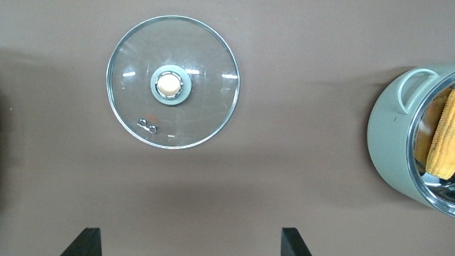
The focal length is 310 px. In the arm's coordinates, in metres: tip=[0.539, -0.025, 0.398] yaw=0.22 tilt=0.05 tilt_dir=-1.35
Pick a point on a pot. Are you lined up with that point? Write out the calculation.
Pot: pixel (394, 148)
Spot straight below the gripper: (205, 121)
Offset right in the picture ≈ 0.296 m
Offset up in the picture ≈ -0.033 m
Picture right, in the arm's axes = (cos(yaw), sin(yaw)) = (cos(0.22), sin(0.22)) = (0.976, 0.218)
Picture up, in the arm's axes = (-sin(yaw), cos(yaw)) = (-0.218, 0.976)
Move = offset right × picture right + offset up × picture up = 0.296 × (0.976, 0.218) + (-0.033) × (-0.218, 0.976) = (0.296, 0.032) m
Target = tip + move = (0.539, -0.025) + (0.296, 0.032) = (0.835, 0.007) m
Distance to move = √(0.296² + 0.032²) = 0.298 m
Lined up (within 0.02 m)? 0.298 ≥ 0.02, so no
